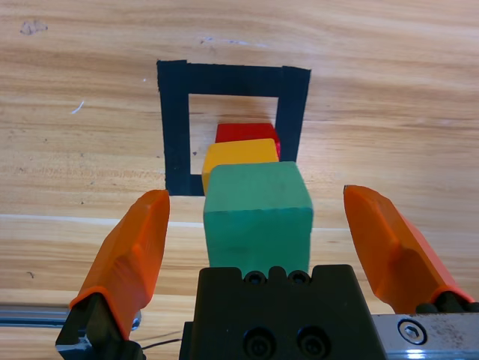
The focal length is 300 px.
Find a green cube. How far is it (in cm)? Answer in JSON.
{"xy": [258, 205], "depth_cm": 11.1}
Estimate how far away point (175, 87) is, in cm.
20.1
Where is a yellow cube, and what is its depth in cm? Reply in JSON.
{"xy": [248, 151], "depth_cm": 15.8}
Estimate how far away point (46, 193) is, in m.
0.24
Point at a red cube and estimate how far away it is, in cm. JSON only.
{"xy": [228, 133], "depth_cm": 19.8}
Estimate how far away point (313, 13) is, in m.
0.18
